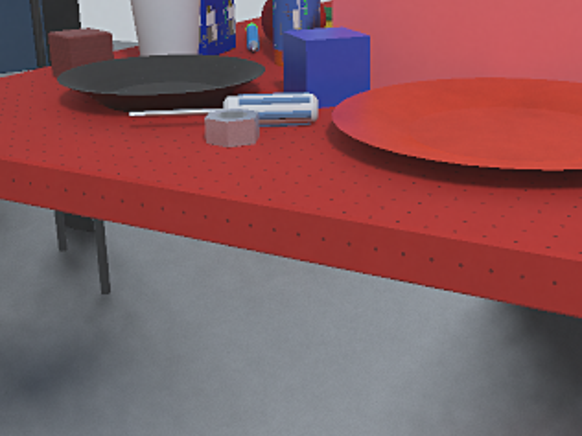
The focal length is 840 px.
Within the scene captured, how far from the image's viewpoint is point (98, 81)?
67.9 centimetres

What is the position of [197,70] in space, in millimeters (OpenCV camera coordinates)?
(-79, -126, 713)

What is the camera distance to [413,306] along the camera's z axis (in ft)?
7.537

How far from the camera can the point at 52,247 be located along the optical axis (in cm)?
275.3

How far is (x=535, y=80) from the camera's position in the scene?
2.071 ft

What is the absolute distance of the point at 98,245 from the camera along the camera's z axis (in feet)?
7.756

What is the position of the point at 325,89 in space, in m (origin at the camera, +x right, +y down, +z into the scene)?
(0.025, -0.096, 0.621)

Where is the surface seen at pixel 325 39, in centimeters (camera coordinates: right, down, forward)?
(2.5, -13.1, 60.8)

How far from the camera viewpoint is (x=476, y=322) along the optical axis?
86.61 inches

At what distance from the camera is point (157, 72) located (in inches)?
28.11

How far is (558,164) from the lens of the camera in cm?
44.1

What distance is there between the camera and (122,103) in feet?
2.006
